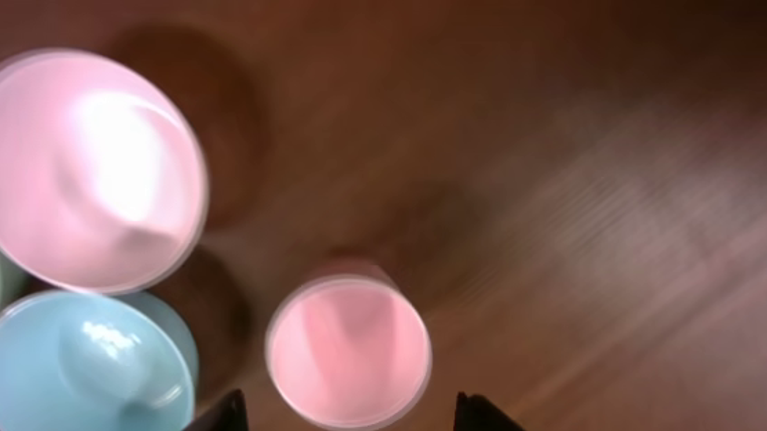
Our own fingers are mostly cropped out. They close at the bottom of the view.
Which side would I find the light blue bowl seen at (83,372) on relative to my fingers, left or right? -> Left
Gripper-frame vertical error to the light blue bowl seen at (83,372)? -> Down by 12.8cm
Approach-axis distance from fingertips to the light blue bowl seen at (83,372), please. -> 16.2cm
